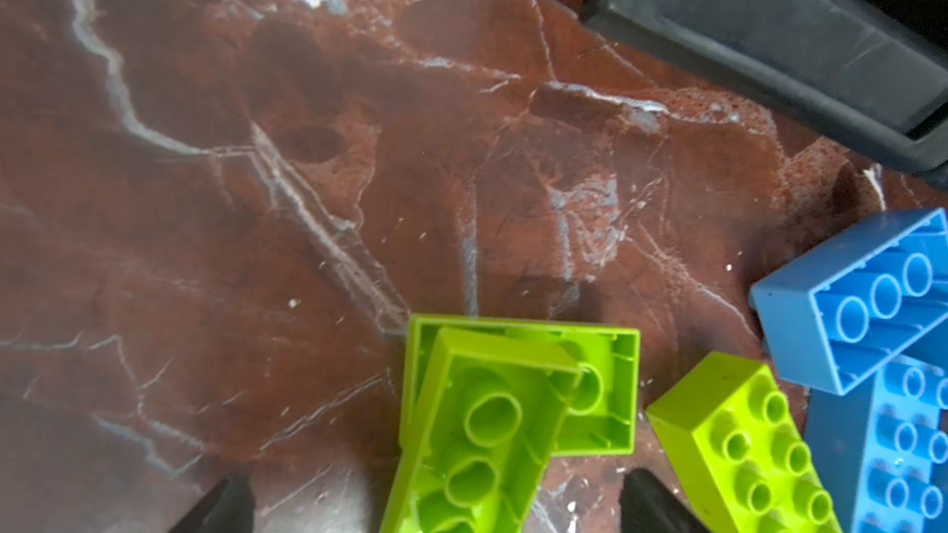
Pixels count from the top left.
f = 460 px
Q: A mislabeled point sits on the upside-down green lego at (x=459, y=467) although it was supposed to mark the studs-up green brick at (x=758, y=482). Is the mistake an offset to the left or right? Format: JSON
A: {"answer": "left"}
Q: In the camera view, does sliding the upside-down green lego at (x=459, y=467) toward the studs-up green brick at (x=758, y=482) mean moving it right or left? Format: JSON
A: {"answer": "right"}
